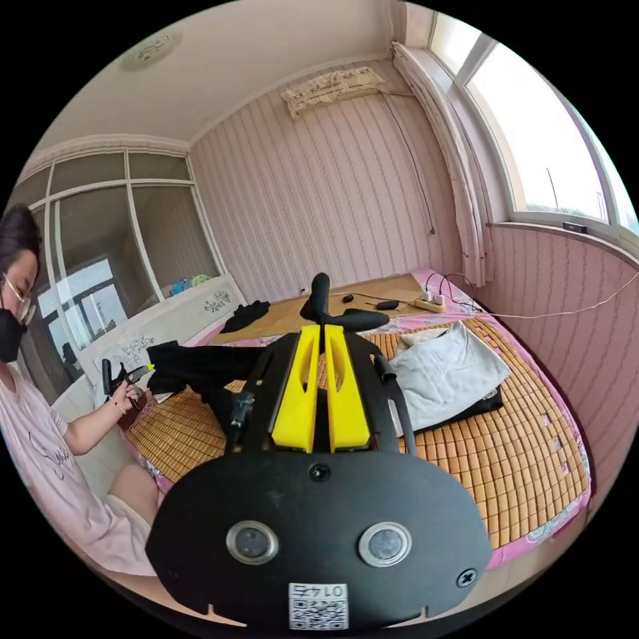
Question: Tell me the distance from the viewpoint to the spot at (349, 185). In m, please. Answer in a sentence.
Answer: Seen from the camera, the spot at (349, 185) lies at a depth of 1.32 meters.

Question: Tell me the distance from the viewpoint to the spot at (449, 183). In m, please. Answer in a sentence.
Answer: Seen from the camera, the spot at (449, 183) lies at a depth of 1.08 meters.

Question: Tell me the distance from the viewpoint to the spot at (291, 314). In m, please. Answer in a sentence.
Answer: Seen from the camera, the spot at (291, 314) lies at a depth of 1.42 meters.

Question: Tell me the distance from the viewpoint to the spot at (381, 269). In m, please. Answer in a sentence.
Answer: Seen from the camera, the spot at (381, 269) lies at a depth of 1.59 meters.

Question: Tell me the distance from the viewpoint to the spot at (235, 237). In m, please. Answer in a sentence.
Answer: Seen from the camera, the spot at (235, 237) lies at a depth of 1.74 meters.

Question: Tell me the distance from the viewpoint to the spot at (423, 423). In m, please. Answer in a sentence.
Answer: Seen from the camera, the spot at (423, 423) lies at a depth of 0.33 meters.

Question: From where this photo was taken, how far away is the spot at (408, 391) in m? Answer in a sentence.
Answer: The spot at (408, 391) appears at a camera distance of 0.40 meters.

